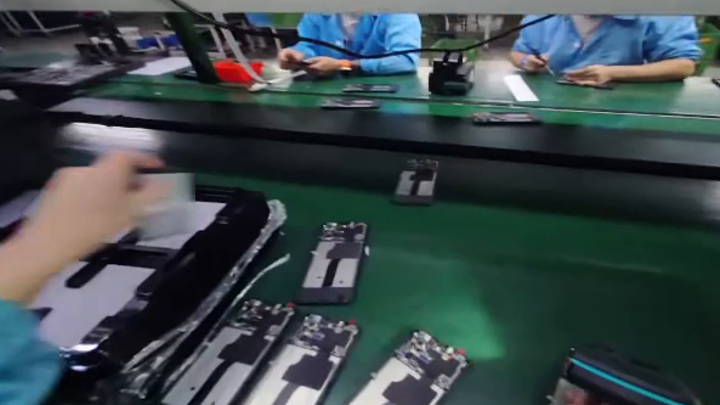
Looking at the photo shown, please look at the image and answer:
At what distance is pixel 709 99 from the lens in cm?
90.2

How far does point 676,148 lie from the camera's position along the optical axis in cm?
82.0

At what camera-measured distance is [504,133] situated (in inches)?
35.37

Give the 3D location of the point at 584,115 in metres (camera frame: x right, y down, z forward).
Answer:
(0.601, -0.308, 0.908)

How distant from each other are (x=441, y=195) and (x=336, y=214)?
0.604 feet

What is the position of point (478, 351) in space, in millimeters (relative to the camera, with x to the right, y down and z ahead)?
(132, 211, 432)

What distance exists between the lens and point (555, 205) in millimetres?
609

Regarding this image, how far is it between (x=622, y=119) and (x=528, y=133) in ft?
0.982

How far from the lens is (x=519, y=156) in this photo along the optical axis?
0.745 m

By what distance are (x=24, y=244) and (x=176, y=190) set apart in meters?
0.125

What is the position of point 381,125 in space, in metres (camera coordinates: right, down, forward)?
(0.065, -0.302, 1.099)

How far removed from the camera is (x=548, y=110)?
930 mm

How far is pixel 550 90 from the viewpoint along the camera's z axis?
1031 mm

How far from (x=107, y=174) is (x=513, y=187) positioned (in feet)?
1.860

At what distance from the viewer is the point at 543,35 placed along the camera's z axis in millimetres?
1178

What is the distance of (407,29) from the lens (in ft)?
4.044
